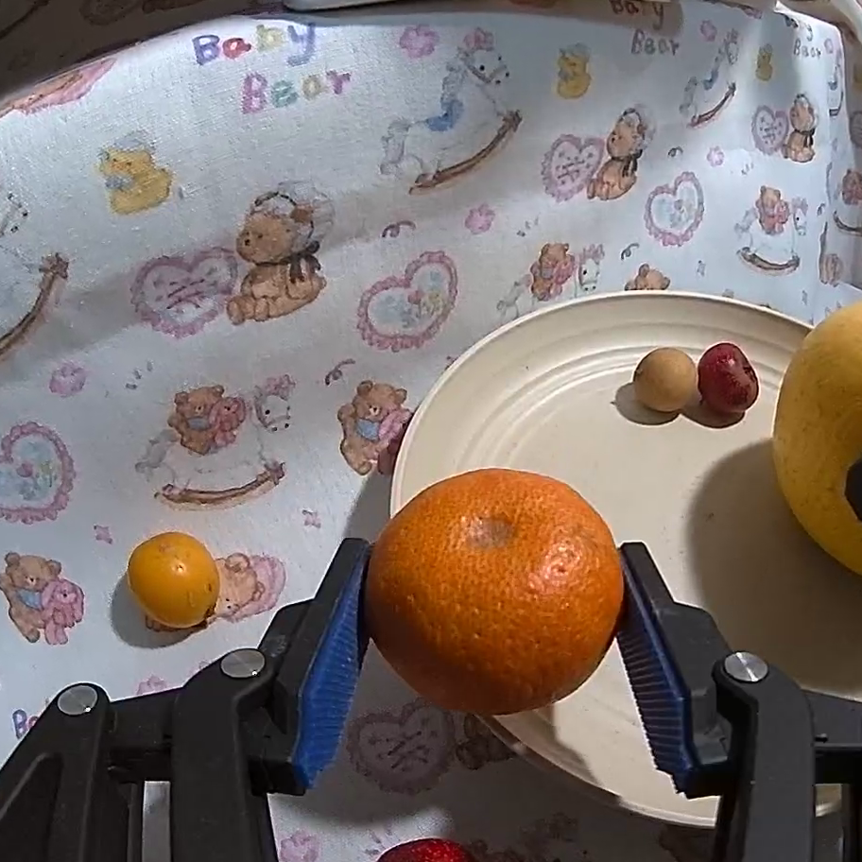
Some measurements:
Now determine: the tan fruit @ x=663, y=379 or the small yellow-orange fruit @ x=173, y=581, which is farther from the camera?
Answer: the tan fruit
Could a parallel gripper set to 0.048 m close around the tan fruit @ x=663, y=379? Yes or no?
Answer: yes
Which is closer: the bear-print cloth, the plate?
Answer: the bear-print cloth
